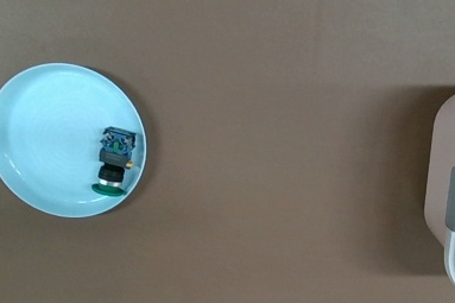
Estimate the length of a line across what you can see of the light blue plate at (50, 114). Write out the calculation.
Actual size ≈ 18.1 cm
Edge pixels: (14, 192), (118, 88)
Size in pixels = sqrt((118 - 14)^2 + (192 - 88)^2) = 147 px
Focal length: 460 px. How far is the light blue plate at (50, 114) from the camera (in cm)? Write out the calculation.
Distance from the camera = focal length * actual size / size in pixels = 460 * 18.1 / 147 = 56.6 cm
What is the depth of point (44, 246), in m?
0.59
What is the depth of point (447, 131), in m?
0.49
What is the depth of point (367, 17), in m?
0.53
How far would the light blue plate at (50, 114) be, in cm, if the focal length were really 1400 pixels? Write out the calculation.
Distance from the camera = focal length * actual size / size in pixels = 1400 * 18.1 / 147 = 172.4 cm
